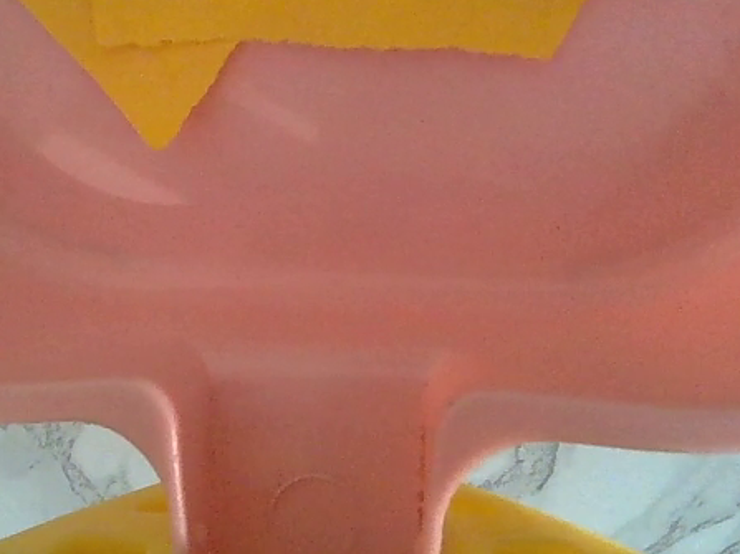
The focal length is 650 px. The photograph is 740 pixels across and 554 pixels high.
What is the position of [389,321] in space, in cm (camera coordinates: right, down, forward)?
(0.2, 0.6, 8.4)

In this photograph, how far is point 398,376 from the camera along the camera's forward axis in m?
0.07

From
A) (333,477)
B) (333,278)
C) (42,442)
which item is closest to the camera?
(333,477)

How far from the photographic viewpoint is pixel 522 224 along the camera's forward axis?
0.10 m

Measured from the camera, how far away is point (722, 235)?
0.310 feet

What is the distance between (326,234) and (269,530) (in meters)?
0.04

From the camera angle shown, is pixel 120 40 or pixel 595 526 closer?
pixel 120 40

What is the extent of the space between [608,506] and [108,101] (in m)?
0.12

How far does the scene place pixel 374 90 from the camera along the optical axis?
0.09m

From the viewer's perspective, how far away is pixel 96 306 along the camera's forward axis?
82mm

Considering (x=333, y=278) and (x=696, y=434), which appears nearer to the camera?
(x=696, y=434)

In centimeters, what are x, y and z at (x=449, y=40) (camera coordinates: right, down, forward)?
(1.0, -3.0, 8.4)

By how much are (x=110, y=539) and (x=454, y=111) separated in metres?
0.07

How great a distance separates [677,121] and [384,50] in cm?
4.2

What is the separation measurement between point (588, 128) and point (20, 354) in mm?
80

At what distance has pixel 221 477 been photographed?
0.07m

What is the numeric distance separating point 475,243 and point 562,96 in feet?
0.07

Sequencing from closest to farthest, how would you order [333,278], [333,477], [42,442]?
[333,477] → [333,278] → [42,442]

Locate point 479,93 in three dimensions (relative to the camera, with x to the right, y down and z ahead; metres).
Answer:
(0.014, -0.025, 0.090)

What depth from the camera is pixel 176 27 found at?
0.248ft

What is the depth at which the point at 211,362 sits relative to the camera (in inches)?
2.84

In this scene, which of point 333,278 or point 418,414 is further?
point 333,278

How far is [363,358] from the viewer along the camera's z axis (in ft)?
0.24
